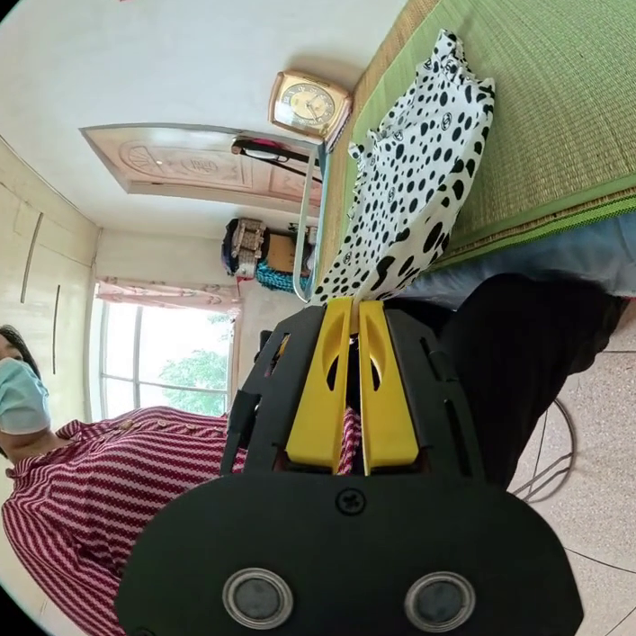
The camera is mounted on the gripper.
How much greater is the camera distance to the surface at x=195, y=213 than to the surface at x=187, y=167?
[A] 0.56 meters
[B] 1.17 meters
A
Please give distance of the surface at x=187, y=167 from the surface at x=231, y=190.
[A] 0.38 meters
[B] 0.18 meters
A
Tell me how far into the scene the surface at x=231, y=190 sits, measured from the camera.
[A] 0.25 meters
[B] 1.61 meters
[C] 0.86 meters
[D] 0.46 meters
B
